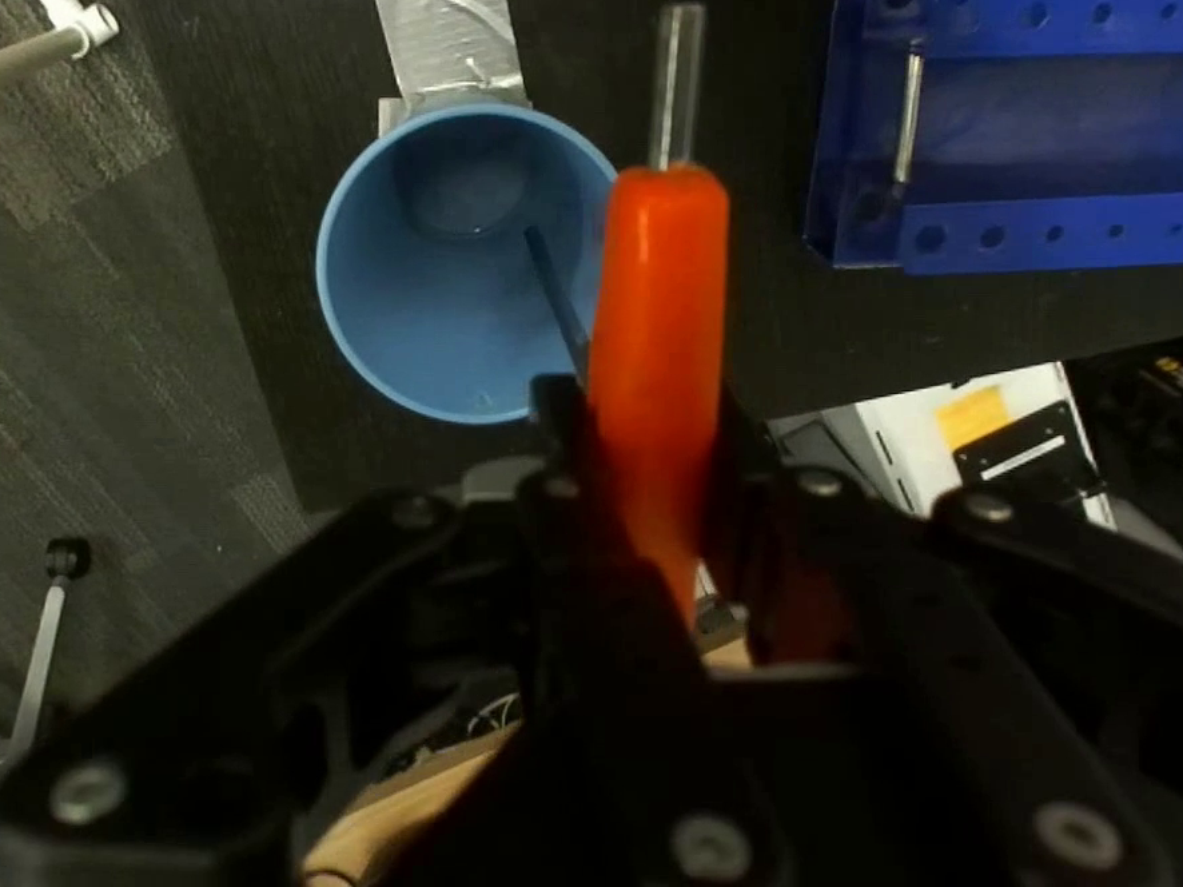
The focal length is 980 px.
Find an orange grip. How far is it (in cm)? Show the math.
Position in the image: (657, 343)
Opposite edges: (589, 387), (720, 393)
Size in the image = sqrt((720 - 589)**2 + (393 - 387)**2) = 131 px
Actual size ~ 1.9 cm
Depth = focal length * actual size / size in the image = 980 * 1.9 / 131 = 14.2 cm
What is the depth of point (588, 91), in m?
0.37
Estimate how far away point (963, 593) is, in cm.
9.8
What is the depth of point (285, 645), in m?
0.10
